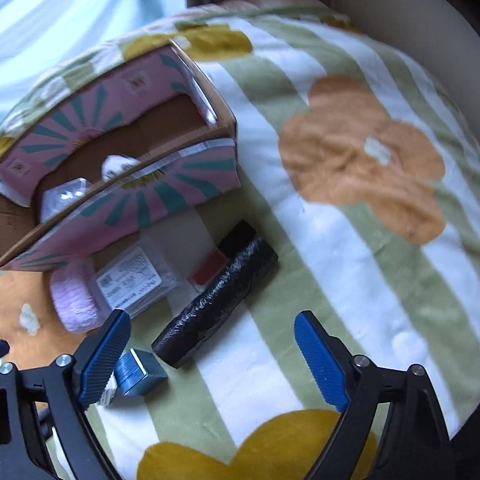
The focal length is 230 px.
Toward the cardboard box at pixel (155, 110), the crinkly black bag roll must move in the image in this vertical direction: up.
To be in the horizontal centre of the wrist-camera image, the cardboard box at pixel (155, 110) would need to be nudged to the right.
